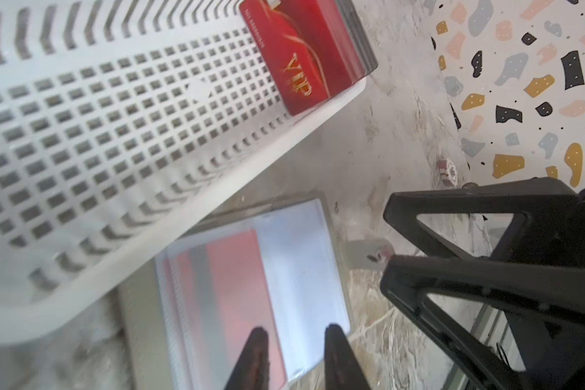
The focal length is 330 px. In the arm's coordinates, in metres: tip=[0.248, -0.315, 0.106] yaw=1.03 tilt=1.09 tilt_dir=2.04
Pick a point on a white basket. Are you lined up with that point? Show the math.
White basket: at (62, 106)
Where the gripper would land if it went straight down: (158, 327)
Offset right in the image ≈ -0.060 m
Offset up in the image ≈ 0.085 m
Image right, in the arm's axes = (cos(yaw), sin(yaw)) = (cos(1.03), sin(1.03)) = (0.515, 0.857)
Image up, in the arm's axes = (-sin(yaw), cos(yaw)) = (-0.857, 0.515)
Move = offset right × image right + offset up × image up = -0.060 × (0.515, 0.857) + 0.085 × (-0.857, 0.515) = (-0.104, -0.008) m
Goal = tip + move = (0.248, -0.315) + (-0.104, -0.008) = (0.144, -0.323) m
Length of the move = √((-0.104)² + (-0.008)²) = 0.104 m
Lined up (within 0.02 m)? 0.104 ≥ 0.02, so no
